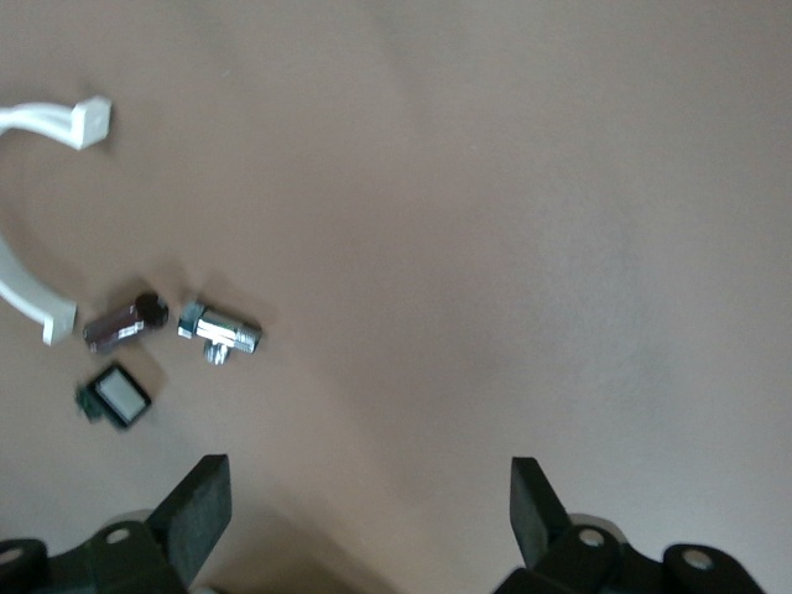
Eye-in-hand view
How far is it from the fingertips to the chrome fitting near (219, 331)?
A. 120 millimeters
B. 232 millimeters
B. 232 millimeters
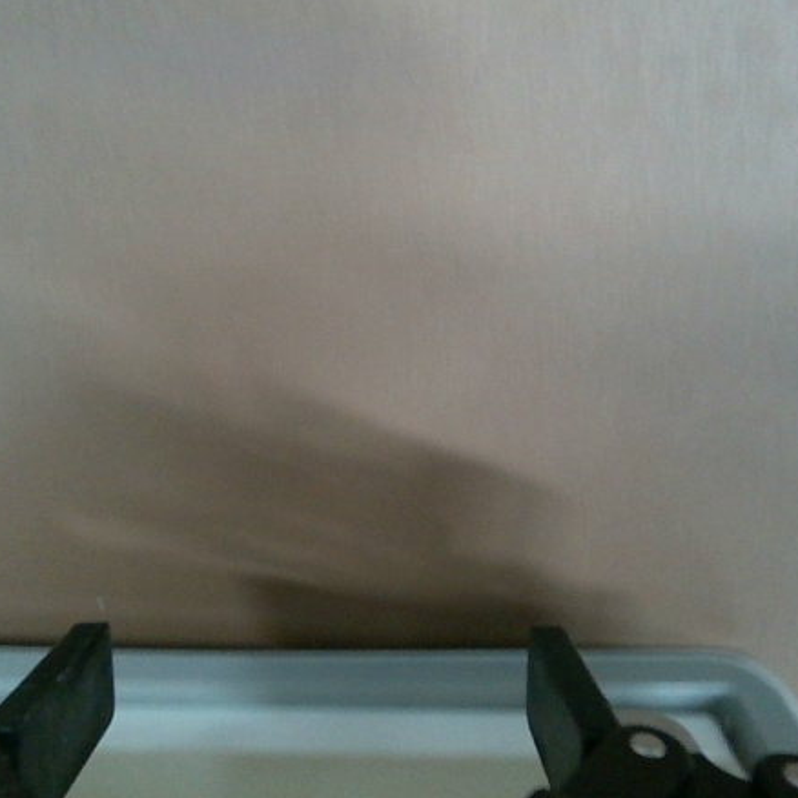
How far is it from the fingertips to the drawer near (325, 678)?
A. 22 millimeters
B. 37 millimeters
A. 22 millimeters
